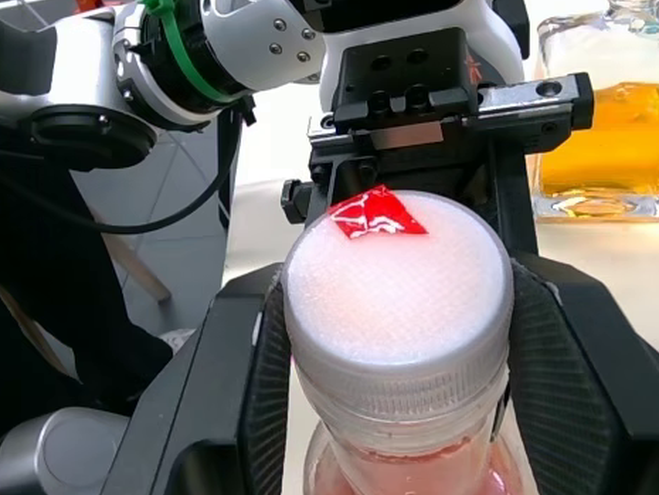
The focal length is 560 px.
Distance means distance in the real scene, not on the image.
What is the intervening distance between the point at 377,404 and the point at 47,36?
0.914 feet

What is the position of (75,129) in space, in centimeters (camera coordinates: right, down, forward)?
(-12.3, -5.7, 27.1)

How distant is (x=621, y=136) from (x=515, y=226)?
23.0 centimetres

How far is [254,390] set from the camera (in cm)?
6.7

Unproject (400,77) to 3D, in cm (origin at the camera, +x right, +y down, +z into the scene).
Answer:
(1.9, -4.5, 14.5)

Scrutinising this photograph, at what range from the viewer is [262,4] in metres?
0.221

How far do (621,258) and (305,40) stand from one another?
23.5 centimetres

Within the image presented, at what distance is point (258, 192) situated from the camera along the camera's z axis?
0.426 meters

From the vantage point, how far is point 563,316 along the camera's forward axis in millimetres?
72

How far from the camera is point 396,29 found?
0.148 meters

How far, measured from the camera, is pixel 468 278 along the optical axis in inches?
3.33

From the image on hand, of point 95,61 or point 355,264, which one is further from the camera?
point 95,61

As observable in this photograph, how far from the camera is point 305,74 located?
9.71 inches

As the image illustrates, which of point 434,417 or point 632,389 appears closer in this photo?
point 632,389

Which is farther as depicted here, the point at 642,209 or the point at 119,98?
the point at 642,209

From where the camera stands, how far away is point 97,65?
0.883 ft

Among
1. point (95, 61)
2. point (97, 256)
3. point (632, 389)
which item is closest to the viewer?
point (632, 389)

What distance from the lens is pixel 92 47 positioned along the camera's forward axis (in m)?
0.273

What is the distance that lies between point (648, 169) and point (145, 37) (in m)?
0.285

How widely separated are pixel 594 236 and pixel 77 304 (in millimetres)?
789

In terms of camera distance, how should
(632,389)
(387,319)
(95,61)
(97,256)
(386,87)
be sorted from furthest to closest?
(97,256) → (95,61) → (386,87) → (387,319) → (632,389)

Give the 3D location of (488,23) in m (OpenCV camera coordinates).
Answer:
(0.045, -0.063, 0.155)
